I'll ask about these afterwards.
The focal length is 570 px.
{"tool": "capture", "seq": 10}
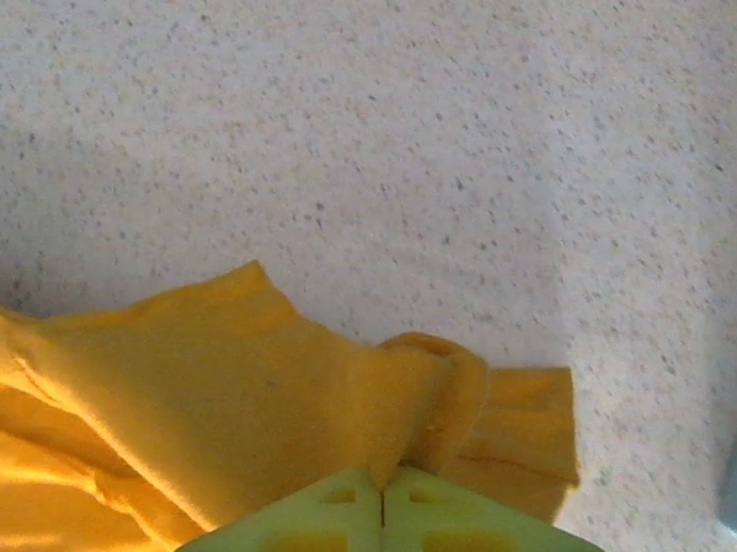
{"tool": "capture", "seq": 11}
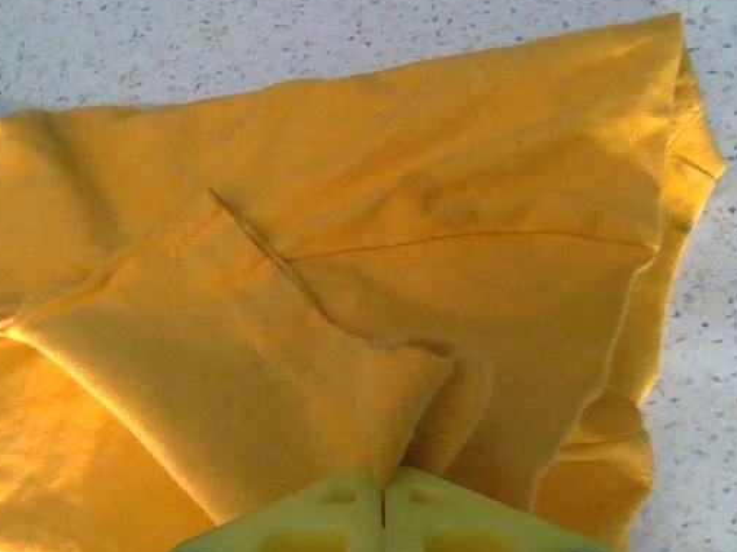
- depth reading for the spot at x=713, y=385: 17.6 cm
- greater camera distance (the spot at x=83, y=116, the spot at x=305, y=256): the spot at x=83, y=116
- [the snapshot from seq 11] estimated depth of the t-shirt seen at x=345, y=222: 20.8 cm
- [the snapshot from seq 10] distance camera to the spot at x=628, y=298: 30.3 cm
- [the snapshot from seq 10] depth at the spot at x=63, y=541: 27.8 cm
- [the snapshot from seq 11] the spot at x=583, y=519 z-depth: 16.5 cm
